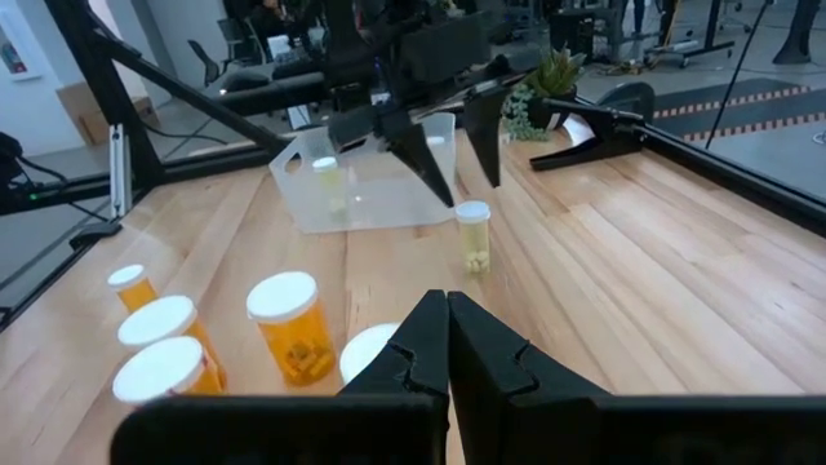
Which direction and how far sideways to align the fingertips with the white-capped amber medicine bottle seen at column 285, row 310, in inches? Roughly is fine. left 3
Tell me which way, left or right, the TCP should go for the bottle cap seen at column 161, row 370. left
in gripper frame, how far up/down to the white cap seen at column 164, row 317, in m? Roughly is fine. down 0.09
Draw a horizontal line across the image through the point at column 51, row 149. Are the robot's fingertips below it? Yes.
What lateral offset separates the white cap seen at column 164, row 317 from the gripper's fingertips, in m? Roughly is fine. left 0.17
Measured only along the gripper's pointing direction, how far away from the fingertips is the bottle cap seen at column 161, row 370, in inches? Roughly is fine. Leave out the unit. 3
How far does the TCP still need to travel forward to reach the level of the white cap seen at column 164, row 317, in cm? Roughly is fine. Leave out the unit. 13
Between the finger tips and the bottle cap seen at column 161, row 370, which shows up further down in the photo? The bottle cap seen at column 161, row 370.
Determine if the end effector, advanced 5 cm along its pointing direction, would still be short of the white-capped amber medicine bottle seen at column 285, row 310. Yes.
